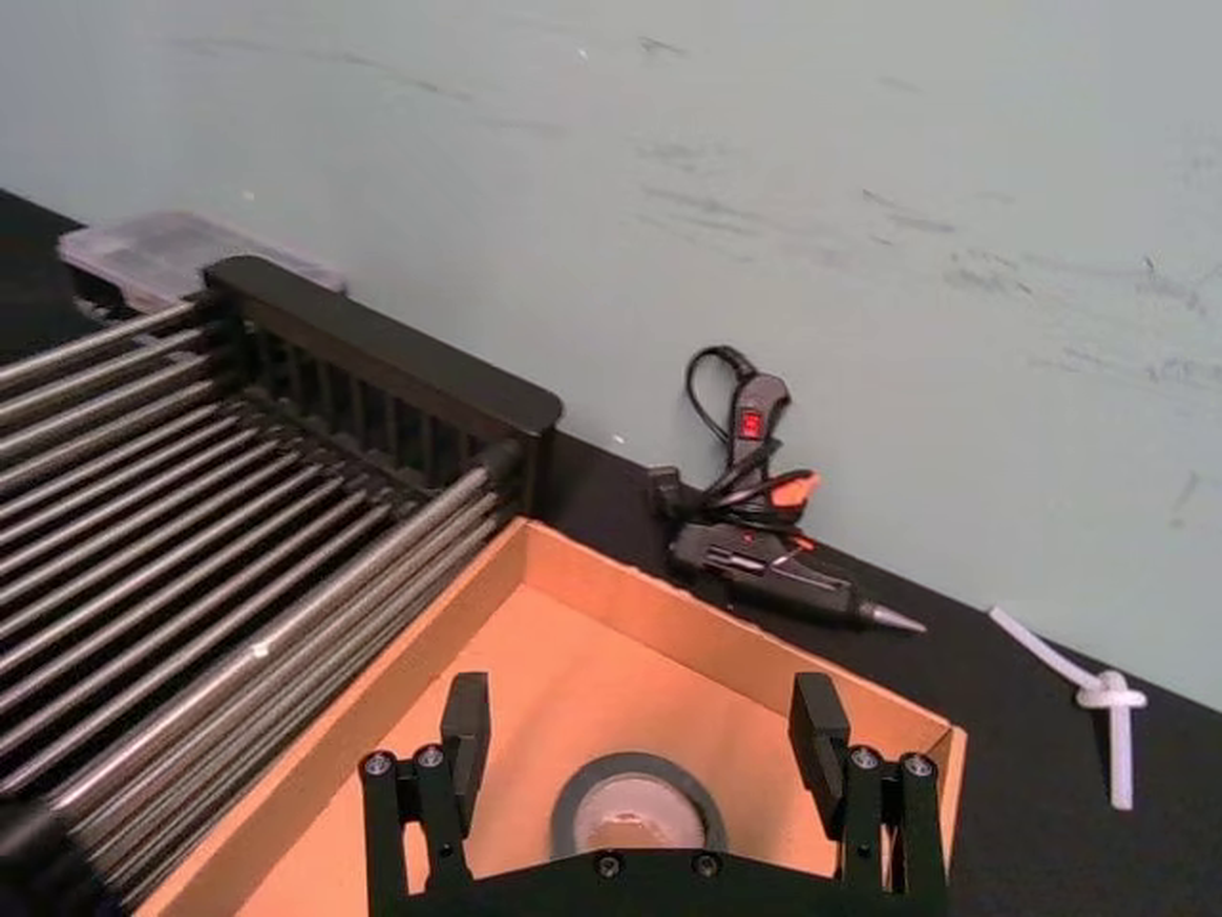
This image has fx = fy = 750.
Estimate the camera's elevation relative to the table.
around 27.8 cm
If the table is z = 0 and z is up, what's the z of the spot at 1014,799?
around 0.0 cm
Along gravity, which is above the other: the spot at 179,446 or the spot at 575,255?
the spot at 575,255
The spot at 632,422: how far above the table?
around 2.7 cm
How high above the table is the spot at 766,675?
around 1.9 cm
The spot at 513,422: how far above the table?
around 8.8 cm
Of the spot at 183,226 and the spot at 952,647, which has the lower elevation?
the spot at 952,647
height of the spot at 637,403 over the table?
around 4.0 cm
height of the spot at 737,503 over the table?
around 4.8 cm
